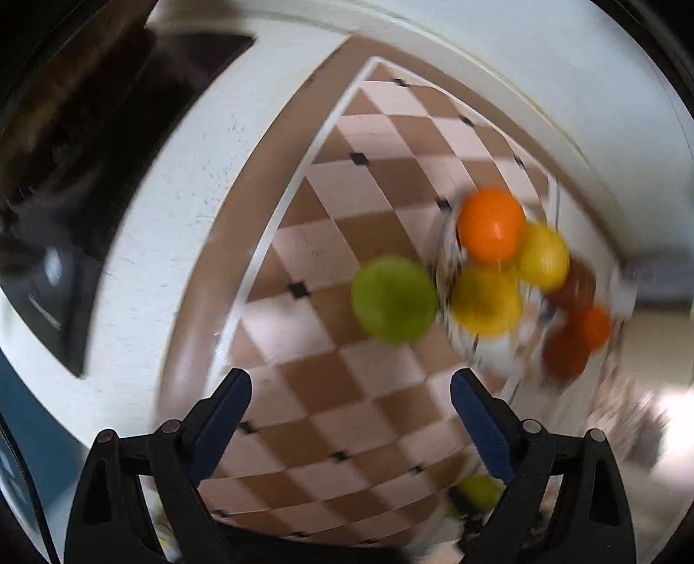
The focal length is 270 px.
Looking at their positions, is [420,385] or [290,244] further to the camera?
[420,385]

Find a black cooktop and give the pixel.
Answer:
[65,174]

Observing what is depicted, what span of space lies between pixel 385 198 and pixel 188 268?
0.164 metres

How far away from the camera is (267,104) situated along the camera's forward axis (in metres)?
0.182

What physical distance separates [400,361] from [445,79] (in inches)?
12.32

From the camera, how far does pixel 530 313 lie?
22.9 cm

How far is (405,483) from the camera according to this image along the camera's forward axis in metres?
0.210

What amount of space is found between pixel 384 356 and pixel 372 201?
123mm

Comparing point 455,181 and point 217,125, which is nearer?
point 217,125

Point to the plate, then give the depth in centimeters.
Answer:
(495,360), 20.1 centimeters

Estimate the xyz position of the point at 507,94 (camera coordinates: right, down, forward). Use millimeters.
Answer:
(190, -241, 208)

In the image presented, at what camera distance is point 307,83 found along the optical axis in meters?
0.189

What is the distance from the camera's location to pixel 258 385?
7.26 inches

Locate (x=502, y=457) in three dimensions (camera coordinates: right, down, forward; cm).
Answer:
(4.7, 5.0, 6.1)

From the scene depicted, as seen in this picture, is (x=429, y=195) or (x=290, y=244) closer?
(x=290, y=244)

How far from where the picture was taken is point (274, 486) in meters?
0.185

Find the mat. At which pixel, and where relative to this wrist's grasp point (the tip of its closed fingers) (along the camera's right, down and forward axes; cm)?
(330, 373), offset (-1.4, 2.5, 6.5)

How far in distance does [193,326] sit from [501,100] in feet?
1.330

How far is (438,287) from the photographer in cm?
19.2

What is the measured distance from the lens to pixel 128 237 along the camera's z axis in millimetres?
160
